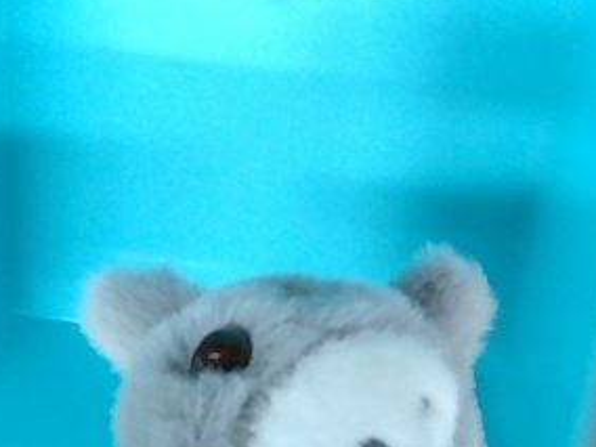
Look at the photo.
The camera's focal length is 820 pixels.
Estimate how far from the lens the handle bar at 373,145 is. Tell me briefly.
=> I can't tell, because I don't see any handle bar.
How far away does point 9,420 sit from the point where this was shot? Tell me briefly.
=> Somewhere near 30.2cm.
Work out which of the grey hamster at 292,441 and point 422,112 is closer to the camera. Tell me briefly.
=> Pretty sure it's the grey hamster at 292,441.
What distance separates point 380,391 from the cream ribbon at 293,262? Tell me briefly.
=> I can't spot any cream ribbon.
